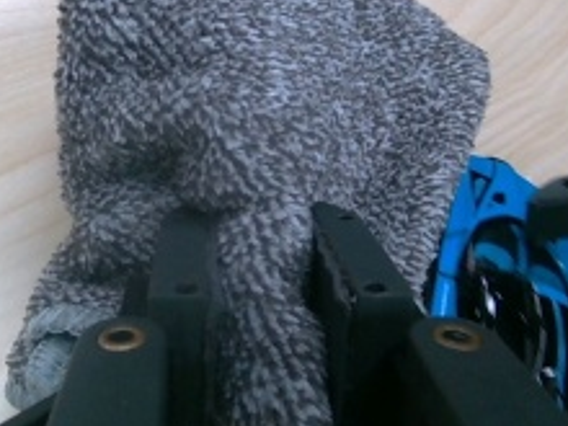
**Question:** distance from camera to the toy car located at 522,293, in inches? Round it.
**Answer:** 7 in

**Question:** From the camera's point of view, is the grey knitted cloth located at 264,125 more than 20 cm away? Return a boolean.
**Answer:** False

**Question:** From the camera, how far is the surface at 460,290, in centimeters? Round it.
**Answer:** 17 cm

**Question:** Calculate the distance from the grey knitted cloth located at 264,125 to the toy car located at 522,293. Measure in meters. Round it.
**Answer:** 0.11 m

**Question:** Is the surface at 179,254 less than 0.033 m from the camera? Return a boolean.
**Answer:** False

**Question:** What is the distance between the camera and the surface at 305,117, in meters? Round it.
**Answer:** 0.09 m

